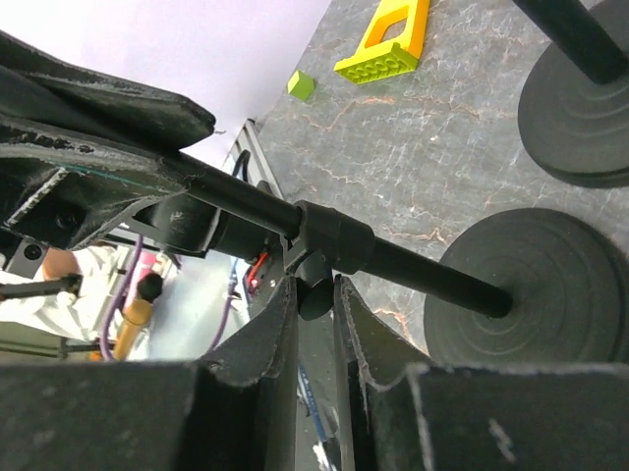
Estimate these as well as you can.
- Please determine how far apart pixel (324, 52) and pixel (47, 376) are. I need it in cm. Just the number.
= 59
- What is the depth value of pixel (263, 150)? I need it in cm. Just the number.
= 64
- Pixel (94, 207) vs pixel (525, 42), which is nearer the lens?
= pixel (94, 207)
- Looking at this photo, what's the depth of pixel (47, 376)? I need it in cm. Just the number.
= 3
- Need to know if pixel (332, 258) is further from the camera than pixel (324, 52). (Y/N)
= N
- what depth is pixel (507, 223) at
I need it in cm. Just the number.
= 24
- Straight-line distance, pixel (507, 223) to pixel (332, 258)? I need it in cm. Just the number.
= 13
